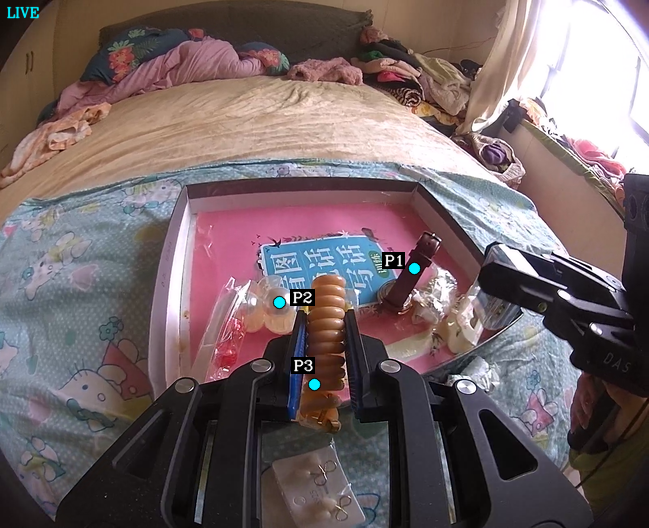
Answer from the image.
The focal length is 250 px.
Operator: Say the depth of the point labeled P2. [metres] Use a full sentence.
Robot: The estimated depth of the point labeled P2 from the camera is 0.16 m.
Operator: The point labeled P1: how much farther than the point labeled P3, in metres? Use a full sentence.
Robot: The distance from the camera to the point labeled P1 exceeds that to the point labeled P3 by 0.07 m.
